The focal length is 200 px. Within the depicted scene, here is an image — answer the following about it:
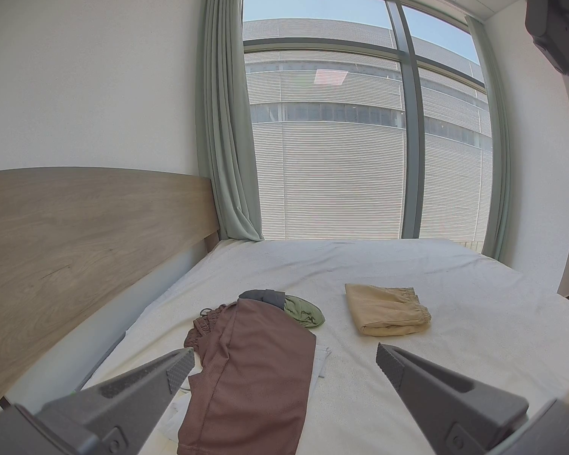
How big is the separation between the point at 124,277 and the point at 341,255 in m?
1.03

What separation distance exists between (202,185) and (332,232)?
1.05 meters

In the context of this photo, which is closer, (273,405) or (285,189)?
(273,405)

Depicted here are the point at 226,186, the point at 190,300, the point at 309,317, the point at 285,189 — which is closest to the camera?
the point at 309,317

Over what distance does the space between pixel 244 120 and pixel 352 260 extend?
1.16m

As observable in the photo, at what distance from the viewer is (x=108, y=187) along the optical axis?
0.48 meters

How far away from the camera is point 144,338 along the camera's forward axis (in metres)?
0.40

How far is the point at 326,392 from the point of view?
29.9 cm

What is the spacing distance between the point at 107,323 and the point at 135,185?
48.8cm

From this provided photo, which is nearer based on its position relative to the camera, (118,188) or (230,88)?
(118,188)

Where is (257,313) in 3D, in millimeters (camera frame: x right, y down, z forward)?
(-72, 228, 487)

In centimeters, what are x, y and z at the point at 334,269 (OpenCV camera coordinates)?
(23.9, 19.6, 90.4)

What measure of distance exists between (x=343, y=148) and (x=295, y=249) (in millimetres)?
925

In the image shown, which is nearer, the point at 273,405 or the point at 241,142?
the point at 273,405

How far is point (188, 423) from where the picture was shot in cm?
19.4

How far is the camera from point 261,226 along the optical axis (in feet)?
4.96

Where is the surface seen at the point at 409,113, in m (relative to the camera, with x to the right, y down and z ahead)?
(1.057, -1.000, 1.397)

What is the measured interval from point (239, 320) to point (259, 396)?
0.20 metres

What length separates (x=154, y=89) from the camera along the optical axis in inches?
28.74

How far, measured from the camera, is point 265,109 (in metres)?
1.43

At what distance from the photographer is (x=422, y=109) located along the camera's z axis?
129.9 centimetres

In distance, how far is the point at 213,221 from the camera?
53.08 inches

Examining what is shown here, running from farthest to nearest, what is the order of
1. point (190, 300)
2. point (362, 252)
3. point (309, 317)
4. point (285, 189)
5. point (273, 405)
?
point (285, 189) → point (362, 252) → point (190, 300) → point (309, 317) → point (273, 405)
